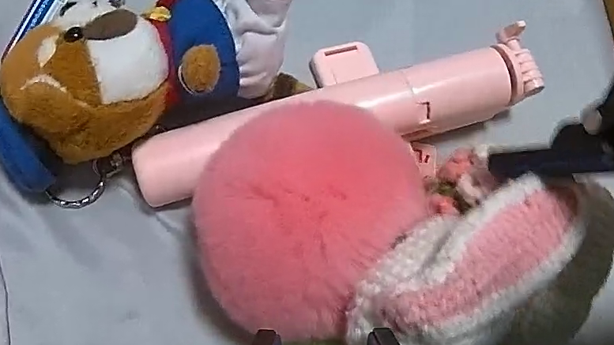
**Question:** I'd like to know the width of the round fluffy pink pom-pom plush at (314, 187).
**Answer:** 61 millimetres

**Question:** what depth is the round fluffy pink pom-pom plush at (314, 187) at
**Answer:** 170 millimetres

